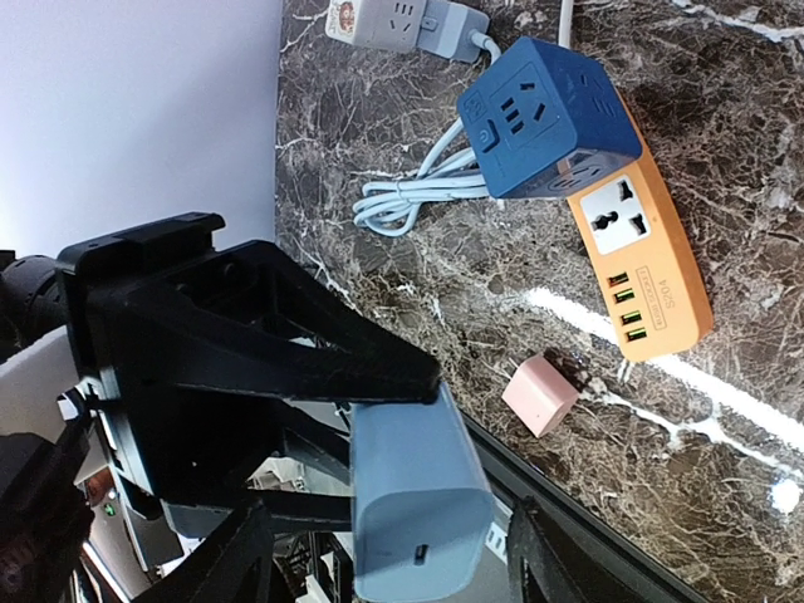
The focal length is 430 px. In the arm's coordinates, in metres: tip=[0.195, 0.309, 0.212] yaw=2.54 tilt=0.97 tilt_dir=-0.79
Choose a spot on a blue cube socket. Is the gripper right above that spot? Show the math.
Blue cube socket: at (548, 126)
Going straight down, the gripper lands at: (670, 348)
Gap right in the image ≈ -0.045 m
Gap up in the image ≈ 0.100 m
Image right, in the arm's axes = (cos(yaw), sin(yaw)) = (cos(2.54), sin(2.54)) = (-0.824, 0.566)
Image up, in the arm's axes = (-sin(yaw), cos(yaw)) = (-0.566, -0.824)
Move = gap right × image right + gap up × image up = -0.045 × (-0.824, 0.566) + 0.100 × (-0.566, -0.824) = (-0.020, -0.108) m
New position = tip + move = (0.195, 0.309) + (-0.020, -0.108) = (0.175, 0.201) m
Length of the move = √((-0.020)² + (-0.108)²) = 0.110 m
Lined up (within 0.02 m)? 0.110 ≥ 0.02, so no
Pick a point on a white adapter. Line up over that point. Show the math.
White adapter: at (436, 25)
Going straight down, the gripper lands at: (670, 348)
Gap right in the image ≈ -0.189 m
Gap up in the image ≈ 0.198 m
Image right, in the arm's axes = (cos(yaw), sin(yaw)) = (cos(2.54), sin(2.54)) = (-0.824, 0.566)
Image up, in the arm's axes = (-sin(yaw), cos(yaw)) = (-0.566, -0.824)
Move = gap right × image right + gap up × image up = -0.189 × (-0.824, 0.566) + 0.198 × (-0.566, -0.824) = (0.044, -0.270) m
New position = tip + move = (0.195, 0.309) + (0.044, -0.270) = (0.239, 0.039) m
Length of the move = √(0.044² + (-0.270)²) = 0.274 m
Already lined up (within 0.02 m)? 0.274 ≥ 0.02, so no
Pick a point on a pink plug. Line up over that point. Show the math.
Pink plug: at (537, 395)
Going straight down, the gripper lands at: (670, 348)
Gap right in the image ≈ -0.085 m
Gap up in the image ≈ -0.062 m
Image right, in the arm's axes = (cos(yaw), sin(yaw)) = (cos(2.54), sin(2.54)) = (-0.824, 0.566)
Image up, in the arm's axes = (-sin(yaw), cos(yaw)) = (-0.566, -0.824)
Move = gap right × image right + gap up × image up = -0.085 × (-0.824, 0.566) + (-0.062) × (-0.566, -0.824) = (0.105, 0.003) m
New position = tip + move = (0.195, 0.309) + (0.105, 0.003) = (0.300, 0.312) m
Length of the move = √(0.105² + 0.003²) = 0.105 m
Already lined up (within 0.02 m)? 0.105 ≥ 0.02, so no
